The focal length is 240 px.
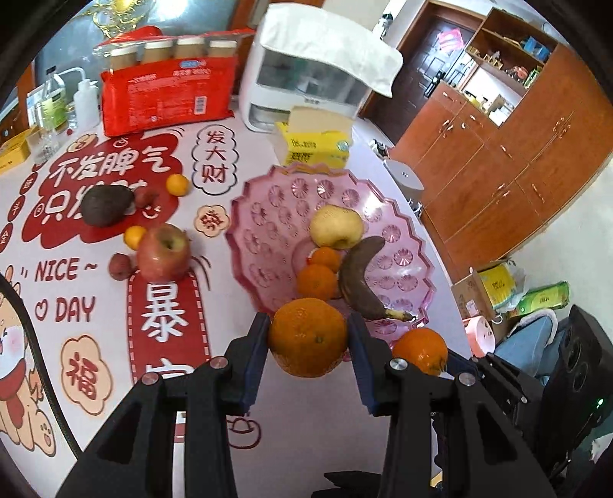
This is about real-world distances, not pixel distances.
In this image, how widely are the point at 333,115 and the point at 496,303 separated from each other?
1.45 metres

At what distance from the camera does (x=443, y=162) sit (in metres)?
1.52

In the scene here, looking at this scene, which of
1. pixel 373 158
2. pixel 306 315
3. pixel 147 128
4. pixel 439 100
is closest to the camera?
pixel 306 315

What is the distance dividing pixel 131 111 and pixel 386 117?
3041 mm

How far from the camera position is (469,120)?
3.934 feet

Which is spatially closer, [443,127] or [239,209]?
[239,209]

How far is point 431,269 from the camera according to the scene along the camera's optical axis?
0.977ft

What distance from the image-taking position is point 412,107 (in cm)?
212.1

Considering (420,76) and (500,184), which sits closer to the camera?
(500,184)

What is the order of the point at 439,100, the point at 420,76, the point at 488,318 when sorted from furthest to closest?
the point at 420,76, the point at 439,100, the point at 488,318

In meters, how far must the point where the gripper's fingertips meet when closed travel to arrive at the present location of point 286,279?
0.15

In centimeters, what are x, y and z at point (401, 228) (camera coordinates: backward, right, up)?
(-34.3, 14.9, 4.8)

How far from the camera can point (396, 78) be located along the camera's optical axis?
219.4cm

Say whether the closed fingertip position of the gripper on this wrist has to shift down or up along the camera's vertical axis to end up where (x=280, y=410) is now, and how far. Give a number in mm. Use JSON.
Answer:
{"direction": "down", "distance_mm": 127}

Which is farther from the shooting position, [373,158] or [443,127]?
[443,127]

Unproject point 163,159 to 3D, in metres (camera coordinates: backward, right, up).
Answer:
(-0.331, -0.248, 0.176)

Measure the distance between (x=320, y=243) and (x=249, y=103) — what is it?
31.8 cm

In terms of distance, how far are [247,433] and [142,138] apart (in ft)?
1.71

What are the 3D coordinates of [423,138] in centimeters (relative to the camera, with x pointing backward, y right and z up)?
(-163.2, 101.4, 104.0)

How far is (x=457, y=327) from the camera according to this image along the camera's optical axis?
14.20 inches

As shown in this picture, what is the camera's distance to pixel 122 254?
21.2 cm

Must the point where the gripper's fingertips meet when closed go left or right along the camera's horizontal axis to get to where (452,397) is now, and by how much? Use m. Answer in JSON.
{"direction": "right", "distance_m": 0.050}

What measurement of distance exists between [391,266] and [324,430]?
239 mm

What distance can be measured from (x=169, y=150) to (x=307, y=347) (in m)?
0.42

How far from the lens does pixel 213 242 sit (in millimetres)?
289

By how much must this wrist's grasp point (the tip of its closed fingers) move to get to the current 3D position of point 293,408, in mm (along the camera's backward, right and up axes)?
(-89, -12, -126)

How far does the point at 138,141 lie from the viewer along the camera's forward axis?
333 millimetres
